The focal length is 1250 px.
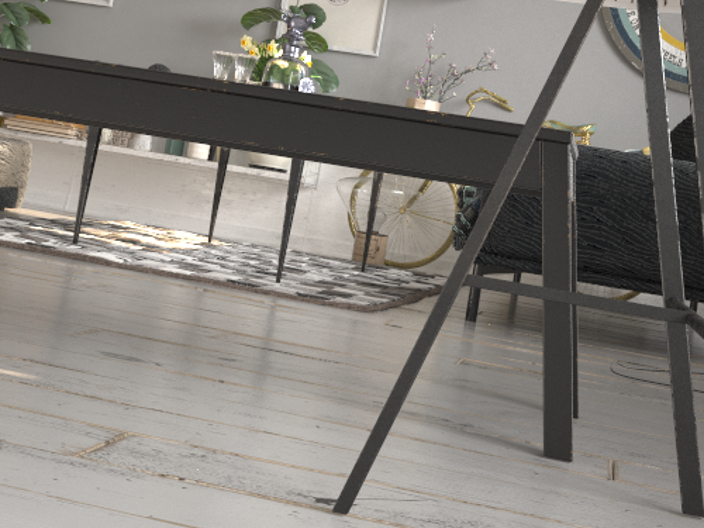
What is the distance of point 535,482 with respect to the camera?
159 centimetres

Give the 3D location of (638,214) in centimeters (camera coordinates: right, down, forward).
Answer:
(85, -15, 370)

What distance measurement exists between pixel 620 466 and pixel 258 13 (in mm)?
5072

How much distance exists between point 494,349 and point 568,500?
1625 millimetres

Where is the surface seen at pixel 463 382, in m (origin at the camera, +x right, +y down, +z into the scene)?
(0.21, 0.22, 2.42)

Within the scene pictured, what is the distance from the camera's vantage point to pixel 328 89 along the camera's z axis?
252 inches

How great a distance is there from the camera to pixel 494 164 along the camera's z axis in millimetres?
1809

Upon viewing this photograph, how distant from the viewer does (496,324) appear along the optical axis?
3.94 metres

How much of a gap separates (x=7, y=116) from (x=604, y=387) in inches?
202

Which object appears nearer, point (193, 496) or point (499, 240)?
point (193, 496)

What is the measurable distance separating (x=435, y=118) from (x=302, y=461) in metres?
0.58

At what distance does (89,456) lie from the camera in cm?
134

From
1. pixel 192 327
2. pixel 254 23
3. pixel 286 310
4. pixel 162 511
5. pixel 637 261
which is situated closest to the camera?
pixel 162 511

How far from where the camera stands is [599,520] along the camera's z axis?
1.43 meters

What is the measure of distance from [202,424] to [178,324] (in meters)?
1.01

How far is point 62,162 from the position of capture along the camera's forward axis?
6.98m

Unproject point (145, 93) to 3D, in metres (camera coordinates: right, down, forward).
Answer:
(-0.32, -0.26, 1.91)

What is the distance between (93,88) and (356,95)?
4.78m

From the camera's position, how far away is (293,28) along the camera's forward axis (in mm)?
4070

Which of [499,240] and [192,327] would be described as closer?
[192,327]

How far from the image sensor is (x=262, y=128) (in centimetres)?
188

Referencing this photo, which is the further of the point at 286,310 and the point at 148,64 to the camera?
the point at 148,64

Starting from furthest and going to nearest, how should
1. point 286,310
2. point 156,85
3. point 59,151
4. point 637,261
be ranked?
point 59,151 > point 637,261 > point 286,310 > point 156,85
